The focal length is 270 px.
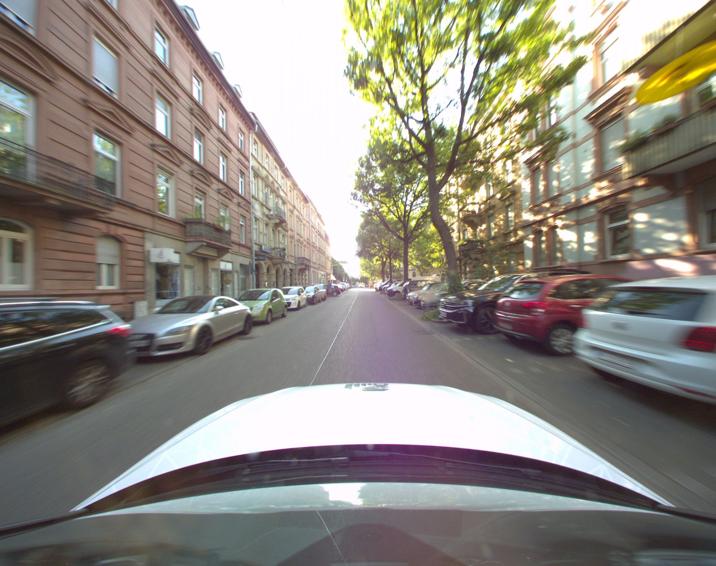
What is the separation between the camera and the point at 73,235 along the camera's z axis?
28.5ft

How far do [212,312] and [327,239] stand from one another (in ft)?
212

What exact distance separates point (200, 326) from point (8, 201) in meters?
6.46

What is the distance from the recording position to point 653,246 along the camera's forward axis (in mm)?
9860

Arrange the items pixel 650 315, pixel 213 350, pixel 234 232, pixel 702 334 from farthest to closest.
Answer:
pixel 234 232, pixel 213 350, pixel 650 315, pixel 702 334

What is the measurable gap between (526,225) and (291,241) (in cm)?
2721

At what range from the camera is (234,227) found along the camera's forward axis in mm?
19618

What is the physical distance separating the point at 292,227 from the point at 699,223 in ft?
112

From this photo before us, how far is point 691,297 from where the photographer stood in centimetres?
286

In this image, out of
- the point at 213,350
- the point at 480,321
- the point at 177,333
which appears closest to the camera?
the point at 177,333

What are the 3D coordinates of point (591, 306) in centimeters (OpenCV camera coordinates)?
(323, 36, 379)

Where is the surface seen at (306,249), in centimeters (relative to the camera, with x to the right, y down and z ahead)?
(-939, -524, 4477)

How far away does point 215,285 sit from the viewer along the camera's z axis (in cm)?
1704

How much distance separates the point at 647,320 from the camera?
300cm

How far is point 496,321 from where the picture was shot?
20.6 ft

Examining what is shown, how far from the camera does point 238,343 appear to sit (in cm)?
733

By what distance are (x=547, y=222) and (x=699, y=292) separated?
1448 centimetres

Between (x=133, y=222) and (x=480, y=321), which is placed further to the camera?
(x=133, y=222)

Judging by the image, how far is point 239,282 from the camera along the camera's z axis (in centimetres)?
1994

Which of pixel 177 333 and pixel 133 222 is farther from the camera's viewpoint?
pixel 133 222

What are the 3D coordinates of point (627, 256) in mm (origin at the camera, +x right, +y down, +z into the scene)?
(10532, -962, 10668)

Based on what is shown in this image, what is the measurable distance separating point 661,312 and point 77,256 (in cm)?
1395

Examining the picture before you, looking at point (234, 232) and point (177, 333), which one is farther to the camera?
point (234, 232)
